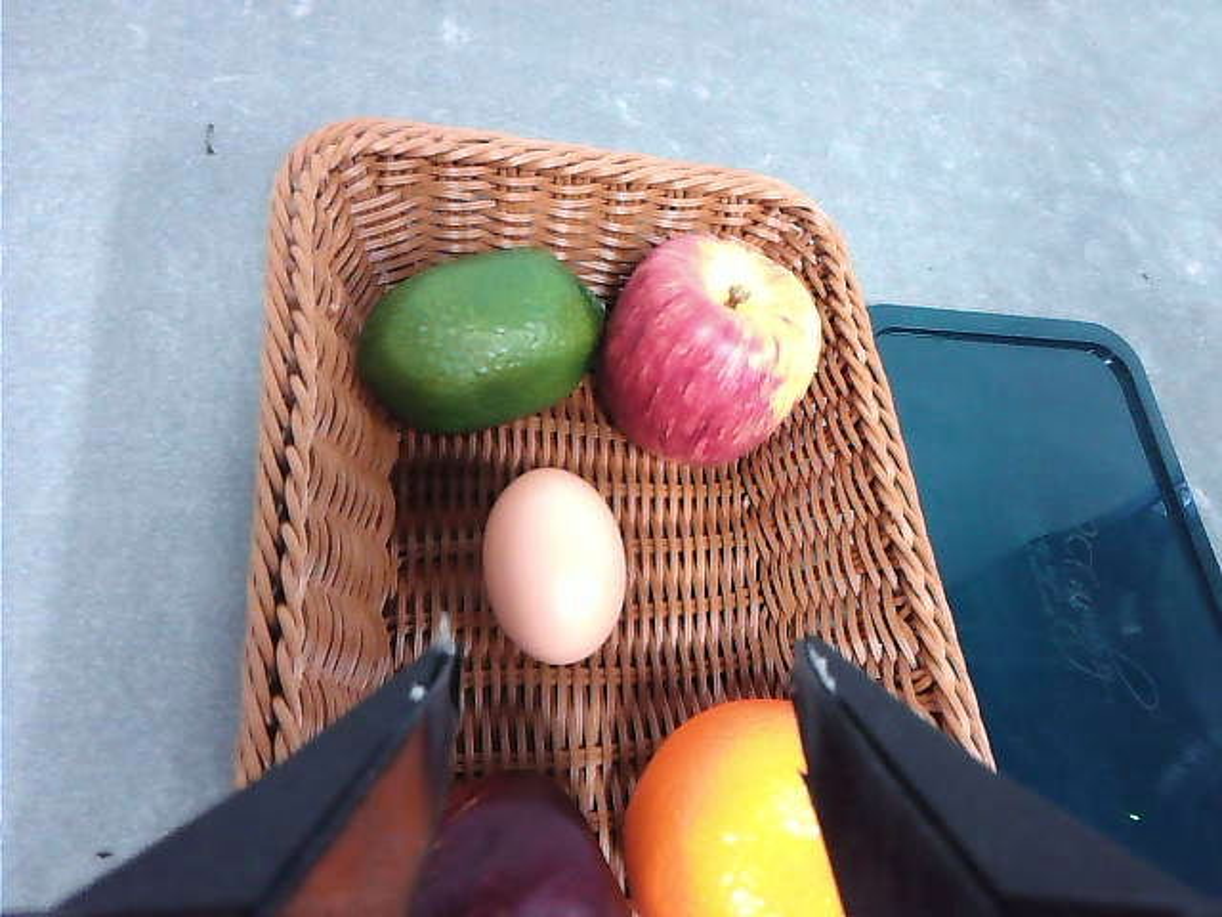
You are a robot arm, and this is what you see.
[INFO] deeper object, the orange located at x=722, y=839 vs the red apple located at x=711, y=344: The red apple.
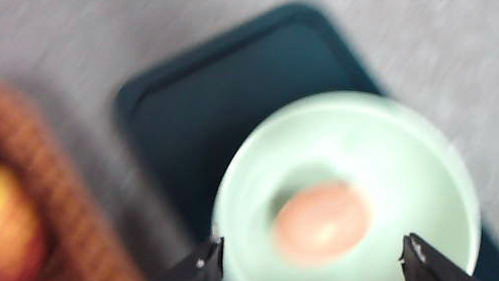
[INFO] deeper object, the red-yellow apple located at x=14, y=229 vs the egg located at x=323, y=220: The egg.
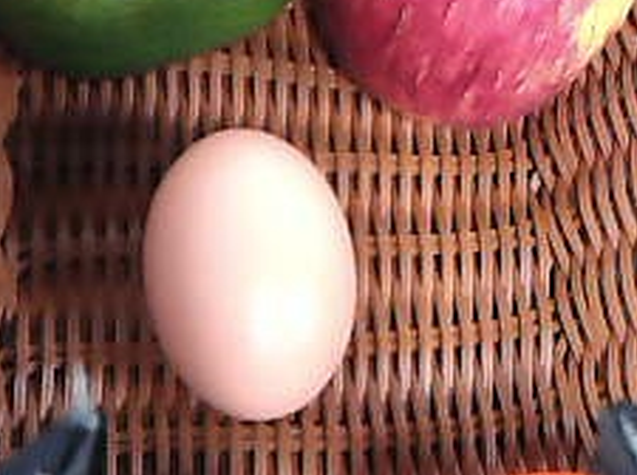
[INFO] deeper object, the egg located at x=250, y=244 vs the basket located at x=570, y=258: The basket.
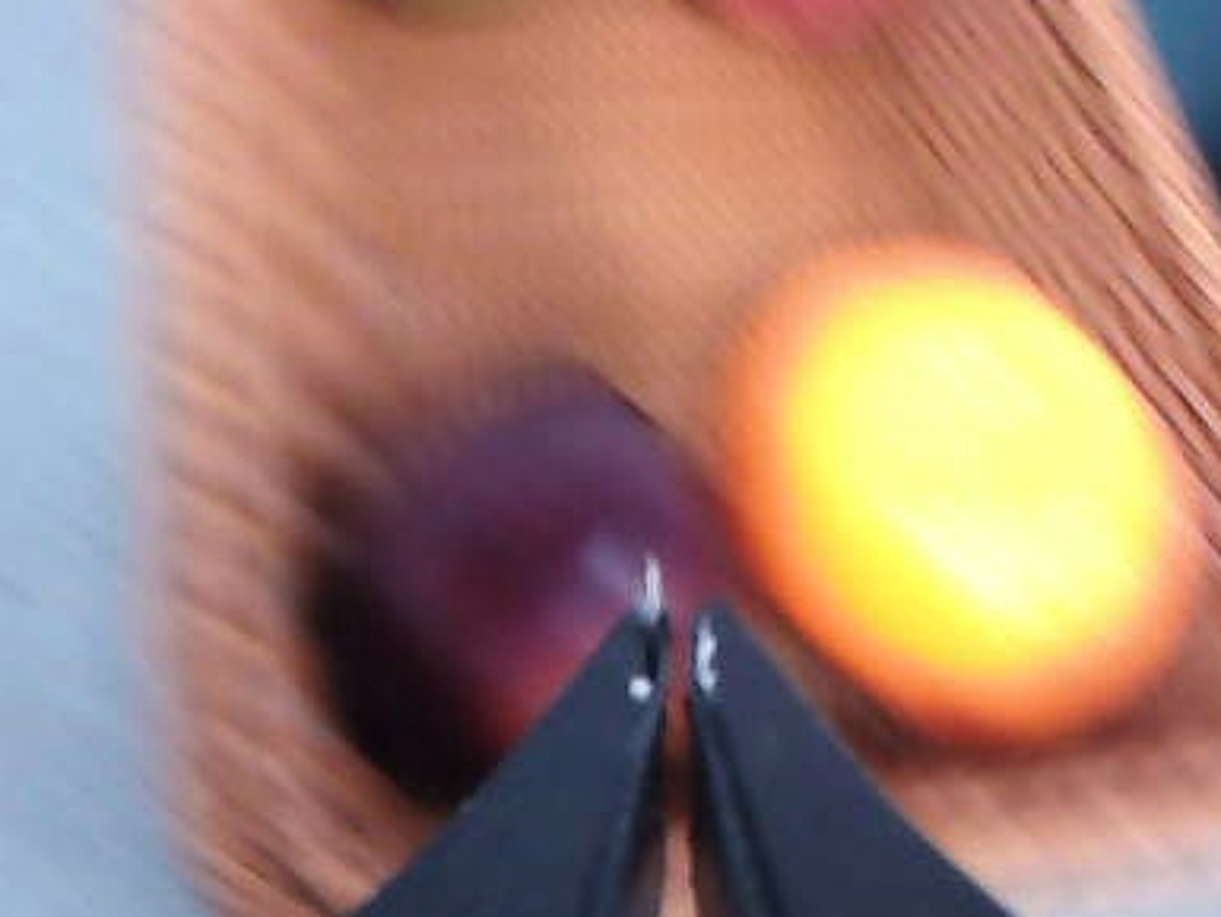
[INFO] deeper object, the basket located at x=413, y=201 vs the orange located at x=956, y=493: The basket.
